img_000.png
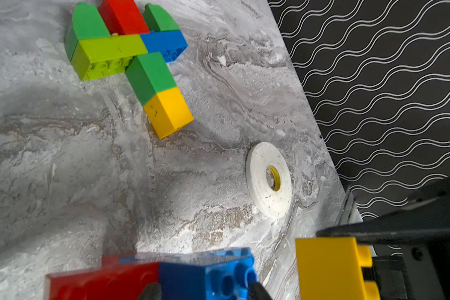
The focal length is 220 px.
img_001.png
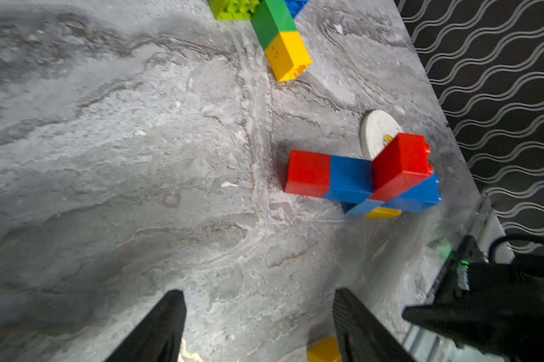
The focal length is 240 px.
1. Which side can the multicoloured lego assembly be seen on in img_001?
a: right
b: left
a
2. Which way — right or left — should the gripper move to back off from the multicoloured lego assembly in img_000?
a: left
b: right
b
